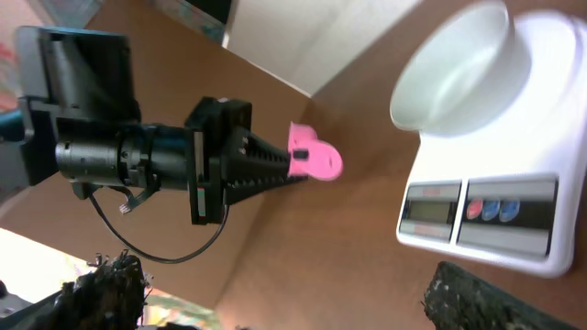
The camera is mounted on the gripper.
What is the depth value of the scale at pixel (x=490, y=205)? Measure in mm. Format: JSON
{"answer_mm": 229}
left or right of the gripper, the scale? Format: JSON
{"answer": "right"}
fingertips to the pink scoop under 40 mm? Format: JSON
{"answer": false}
